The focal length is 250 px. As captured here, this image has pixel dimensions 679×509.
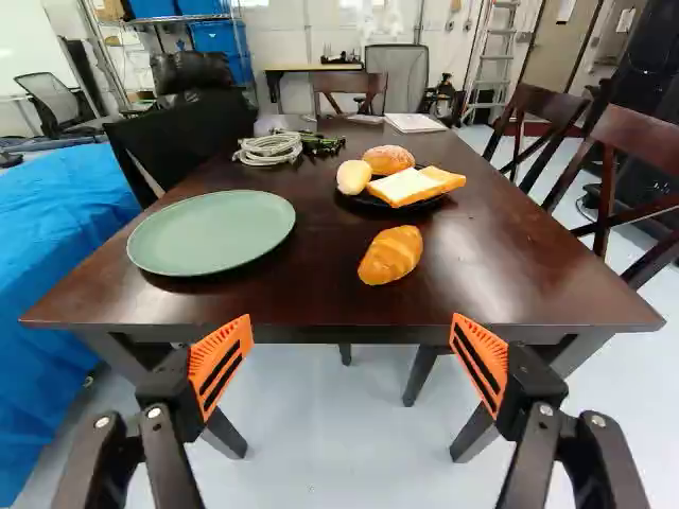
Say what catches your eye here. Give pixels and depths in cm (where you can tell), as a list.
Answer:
- black plate [357, 198]: 51.5 cm
- coiled cable [270, 148]
- white notebook [415, 123]: 100.7 cm
- golden-brown croissant [390, 255]: 33.2 cm
- round green plate [211, 234]: 41.8 cm
- dark wooden table [329, 288]: 33.4 cm

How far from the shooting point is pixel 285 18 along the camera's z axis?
3.127 meters

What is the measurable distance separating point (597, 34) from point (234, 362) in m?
6.675

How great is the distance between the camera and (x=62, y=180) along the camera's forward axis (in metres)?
1.107

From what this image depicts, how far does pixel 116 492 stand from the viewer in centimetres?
8.9

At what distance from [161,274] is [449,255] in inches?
15.99

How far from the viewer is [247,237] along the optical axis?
0.414 meters

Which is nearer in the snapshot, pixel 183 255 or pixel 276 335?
pixel 276 335

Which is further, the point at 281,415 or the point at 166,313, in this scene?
the point at 281,415

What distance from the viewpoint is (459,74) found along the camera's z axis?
394.6 cm

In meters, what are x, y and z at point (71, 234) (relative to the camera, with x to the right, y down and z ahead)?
(-0.923, -0.103, 0.812)

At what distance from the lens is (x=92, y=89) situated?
3.172 metres

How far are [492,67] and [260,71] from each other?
3.583m

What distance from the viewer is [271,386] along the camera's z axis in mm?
952

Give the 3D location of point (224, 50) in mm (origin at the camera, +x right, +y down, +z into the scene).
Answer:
(-1343, -2304, 2643)

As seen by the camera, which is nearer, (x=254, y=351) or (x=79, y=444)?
(x=79, y=444)

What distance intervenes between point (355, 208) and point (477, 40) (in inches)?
192.96

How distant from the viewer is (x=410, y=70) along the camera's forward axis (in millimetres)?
1828
